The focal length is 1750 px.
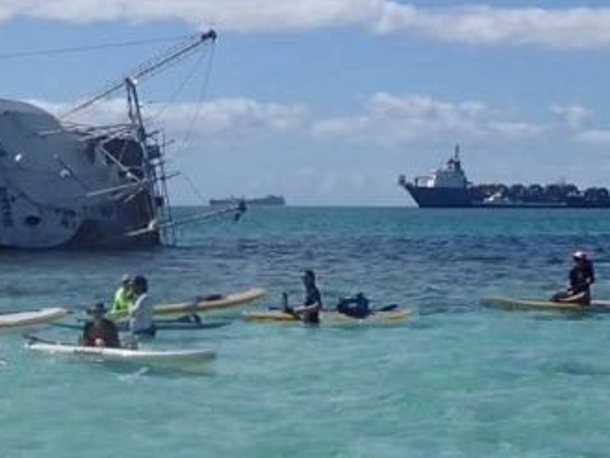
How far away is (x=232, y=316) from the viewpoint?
29673 mm

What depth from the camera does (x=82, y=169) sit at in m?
51.7

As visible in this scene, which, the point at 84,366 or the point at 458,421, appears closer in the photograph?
the point at 458,421

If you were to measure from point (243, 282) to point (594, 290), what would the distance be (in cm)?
838

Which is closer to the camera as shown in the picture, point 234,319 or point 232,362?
point 232,362

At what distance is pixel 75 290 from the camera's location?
36.8 m

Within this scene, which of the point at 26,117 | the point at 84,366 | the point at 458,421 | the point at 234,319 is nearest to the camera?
the point at 458,421

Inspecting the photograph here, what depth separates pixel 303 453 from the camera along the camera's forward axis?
51.3ft

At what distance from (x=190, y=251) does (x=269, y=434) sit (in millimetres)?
45632

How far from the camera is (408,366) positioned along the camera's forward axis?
22904mm

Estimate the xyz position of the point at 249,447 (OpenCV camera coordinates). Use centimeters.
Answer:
(-50, 196, 1584)

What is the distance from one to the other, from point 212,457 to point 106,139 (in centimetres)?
3782

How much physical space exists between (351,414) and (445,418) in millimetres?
931

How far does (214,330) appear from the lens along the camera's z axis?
27.3 metres

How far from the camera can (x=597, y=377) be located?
872 inches

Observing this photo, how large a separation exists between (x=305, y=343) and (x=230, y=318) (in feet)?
13.4

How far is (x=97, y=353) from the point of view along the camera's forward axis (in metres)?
21.7

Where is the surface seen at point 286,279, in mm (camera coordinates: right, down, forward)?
(-523, 1325, 47122)

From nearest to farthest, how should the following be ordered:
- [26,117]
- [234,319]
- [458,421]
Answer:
1. [458,421]
2. [234,319]
3. [26,117]

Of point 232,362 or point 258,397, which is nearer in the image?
point 258,397

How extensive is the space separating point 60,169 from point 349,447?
1400 inches

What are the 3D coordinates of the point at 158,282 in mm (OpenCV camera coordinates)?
(-3502, 1284, 42245)

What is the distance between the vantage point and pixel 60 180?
165ft
